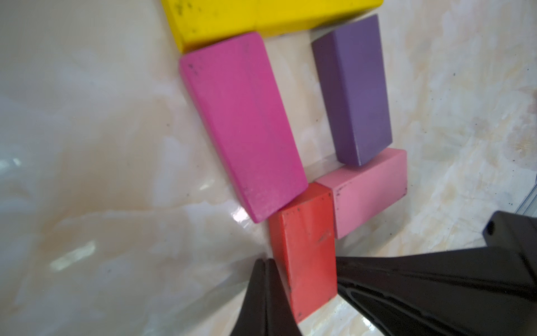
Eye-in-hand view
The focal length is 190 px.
Work out whether the pink bar at (369, 195) or the yellow bar at (261, 17) is the more distant one.
A: the pink bar
B: the yellow bar
A
Is the purple bar at (357, 90) small enough across to fit a 6 cm opening?
A: No
B: Yes
B
Is the purple bar at (357, 90) or is the magenta bar at (244, 128) the farther one from the camera?
A: the purple bar
B: the magenta bar
A
How far is the short red block at (305, 255) from me, looking through this camera?
A: 8.6 cm
B: 5.4 cm
A
The short red block at (305, 255) is how far from the pink bar at (369, 195)?
A: 4.8 cm
B: 3.0 cm
A
